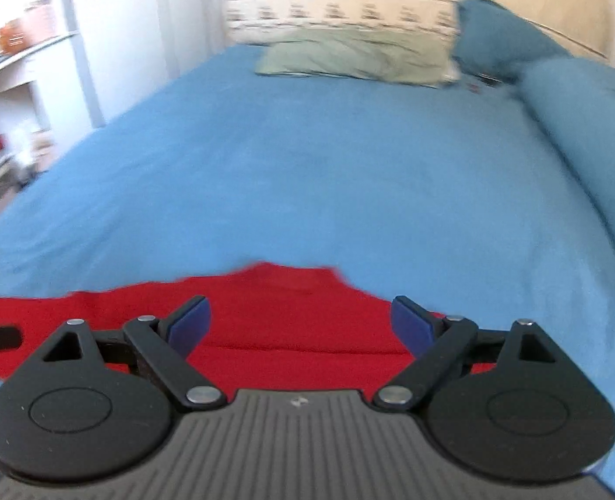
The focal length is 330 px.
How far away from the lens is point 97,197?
18.96 inches

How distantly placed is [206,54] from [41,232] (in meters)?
1.365

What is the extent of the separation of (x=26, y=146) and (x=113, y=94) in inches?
15.39

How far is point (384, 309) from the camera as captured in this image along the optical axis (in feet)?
1.082

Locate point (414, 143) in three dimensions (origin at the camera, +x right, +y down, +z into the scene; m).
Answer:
(0.213, -0.208, 0.600)

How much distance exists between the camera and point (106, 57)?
0.828 m

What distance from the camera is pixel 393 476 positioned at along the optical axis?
1.59 inches

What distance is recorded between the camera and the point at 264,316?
32.4 centimetres

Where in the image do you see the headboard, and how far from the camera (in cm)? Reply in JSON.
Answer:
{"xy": [381, 2], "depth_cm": 98.8}

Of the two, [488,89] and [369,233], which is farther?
[488,89]

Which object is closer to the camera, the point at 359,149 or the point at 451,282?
the point at 451,282

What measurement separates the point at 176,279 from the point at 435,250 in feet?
1.054

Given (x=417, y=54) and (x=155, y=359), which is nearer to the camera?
(x=155, y=359)

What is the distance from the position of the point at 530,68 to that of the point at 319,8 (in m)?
0.864

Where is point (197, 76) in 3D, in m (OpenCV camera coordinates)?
(-0.380, -0.593, 0.963)

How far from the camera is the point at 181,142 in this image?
621mm

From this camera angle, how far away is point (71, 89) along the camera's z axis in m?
0.725

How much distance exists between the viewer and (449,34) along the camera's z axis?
977mm
